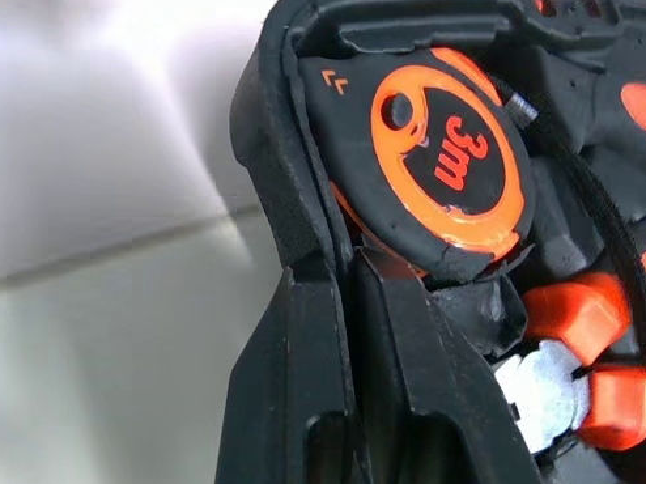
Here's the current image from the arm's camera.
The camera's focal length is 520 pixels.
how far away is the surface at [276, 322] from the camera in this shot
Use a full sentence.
By my estimate, the surface at [276, 322] is 7.5 cm from the camera.

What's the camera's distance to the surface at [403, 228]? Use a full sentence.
The z-distance from the camera to the surface at [403, 228] is 10.2 cm.

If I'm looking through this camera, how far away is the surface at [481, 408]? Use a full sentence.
The range from the camera to the surface at [481, 408] is 6.2 cm.

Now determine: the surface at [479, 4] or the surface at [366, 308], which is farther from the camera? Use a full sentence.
Of the surface at [479, 4] and the surface at [366, 308], the camera is farther from the surface at [479, 4].

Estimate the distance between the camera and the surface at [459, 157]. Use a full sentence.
The photo places the surface at [459, 157] at a depth of 11.5 cm.

